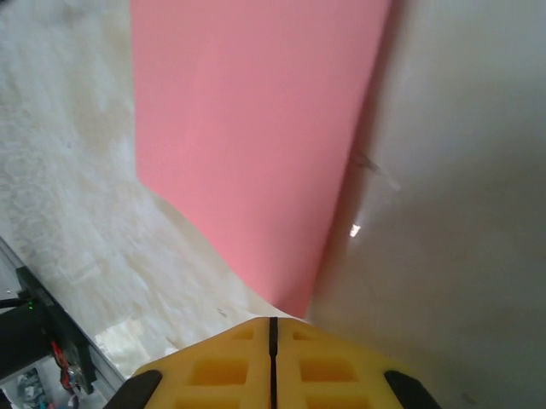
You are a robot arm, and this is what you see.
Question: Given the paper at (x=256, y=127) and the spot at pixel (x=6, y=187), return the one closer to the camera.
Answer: The paper at (x=256, y=127).

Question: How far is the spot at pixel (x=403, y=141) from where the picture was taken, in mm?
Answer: 66 millimeters.

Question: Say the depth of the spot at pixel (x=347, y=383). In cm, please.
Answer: 6.0 centimeters.

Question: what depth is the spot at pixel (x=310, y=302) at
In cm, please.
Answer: 9.6 centimeters.

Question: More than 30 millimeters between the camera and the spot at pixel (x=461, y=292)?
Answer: Yes.

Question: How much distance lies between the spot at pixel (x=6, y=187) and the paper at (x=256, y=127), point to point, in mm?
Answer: 382 millimeters.

